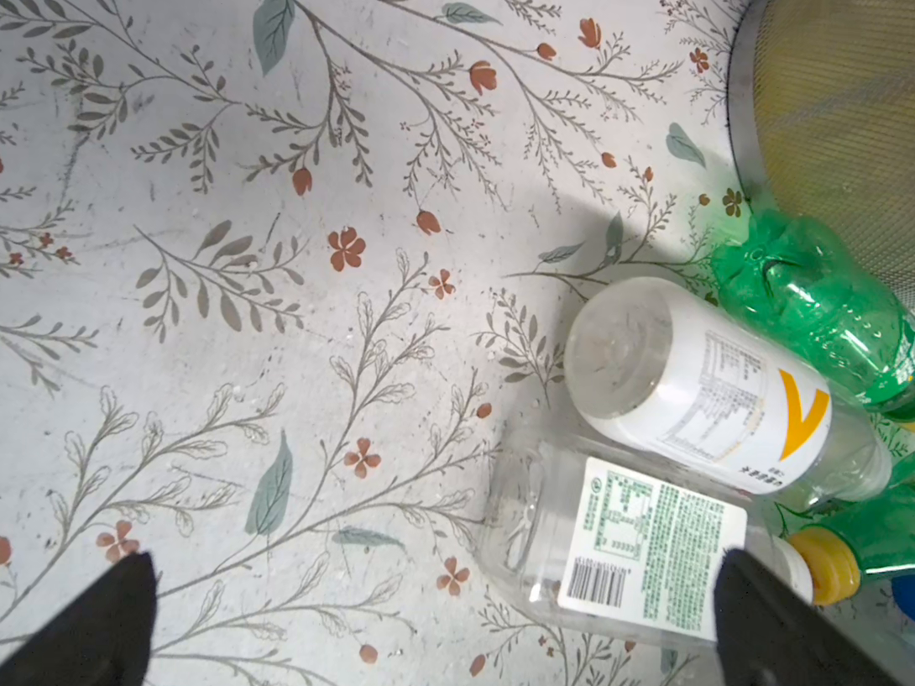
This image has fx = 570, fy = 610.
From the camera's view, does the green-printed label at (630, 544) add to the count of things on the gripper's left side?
no
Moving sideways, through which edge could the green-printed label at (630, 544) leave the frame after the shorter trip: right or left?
right
